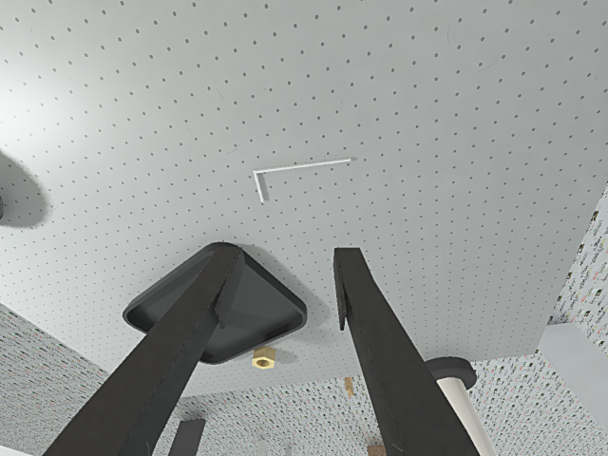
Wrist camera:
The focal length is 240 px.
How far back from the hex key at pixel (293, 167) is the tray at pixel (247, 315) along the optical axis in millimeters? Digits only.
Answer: 114
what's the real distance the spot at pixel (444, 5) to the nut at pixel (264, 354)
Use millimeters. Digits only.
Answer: 401
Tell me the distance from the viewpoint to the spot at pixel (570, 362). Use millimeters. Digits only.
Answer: 1192
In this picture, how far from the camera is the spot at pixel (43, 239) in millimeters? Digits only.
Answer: 251
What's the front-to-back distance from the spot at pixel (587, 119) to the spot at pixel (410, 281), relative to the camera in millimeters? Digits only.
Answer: 99
